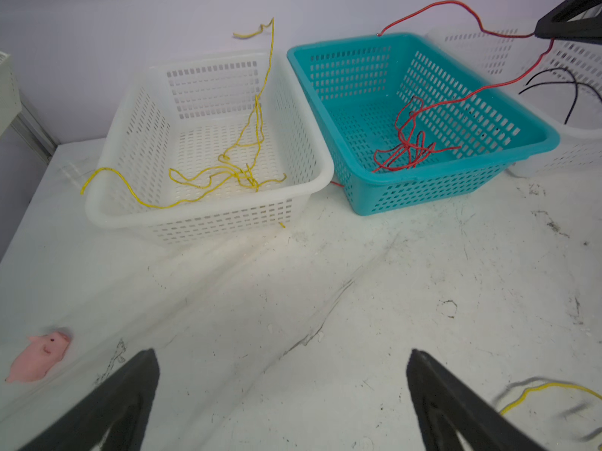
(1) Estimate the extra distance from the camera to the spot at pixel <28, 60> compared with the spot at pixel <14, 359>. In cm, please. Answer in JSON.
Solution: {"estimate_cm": 15.6}
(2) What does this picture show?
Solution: A gripper is held over a scuffed white table with plastic baskets of colored cords and a small pink pig toy on it.
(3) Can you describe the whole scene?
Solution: Plastic baskets stand along the back of a worn white table: a white one with yellow cord, a teal one with red cord, and another white one with black cord at the right. A small pink pig toy lies at the left, and a piece of yellow cord is on the table at the lower right. Two dark gripper fingers reach in from the bottom, and part of another dark tool at the top right appears to be holding red cord.
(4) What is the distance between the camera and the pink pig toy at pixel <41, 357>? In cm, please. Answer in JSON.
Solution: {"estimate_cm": 23.8}
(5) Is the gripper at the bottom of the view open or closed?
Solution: It is open.
